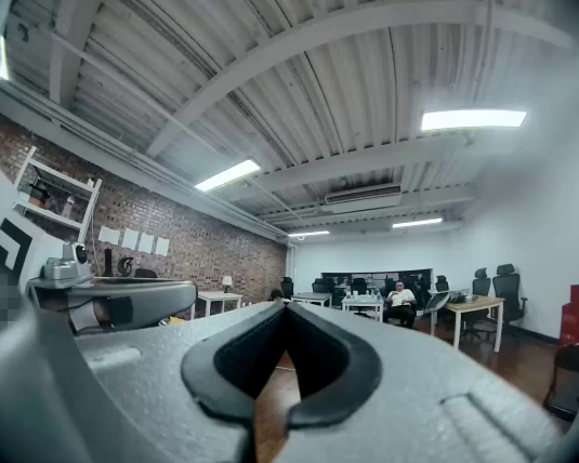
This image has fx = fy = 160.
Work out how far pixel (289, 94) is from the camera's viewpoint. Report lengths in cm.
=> 142.4
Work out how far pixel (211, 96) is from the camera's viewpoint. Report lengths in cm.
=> 113.5
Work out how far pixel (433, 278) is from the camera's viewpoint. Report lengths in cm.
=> 389.0
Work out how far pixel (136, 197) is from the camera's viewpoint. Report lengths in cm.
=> 205.2
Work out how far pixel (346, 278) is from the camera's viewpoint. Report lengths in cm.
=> 512.1
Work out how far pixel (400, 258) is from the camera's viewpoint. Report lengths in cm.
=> 445.6
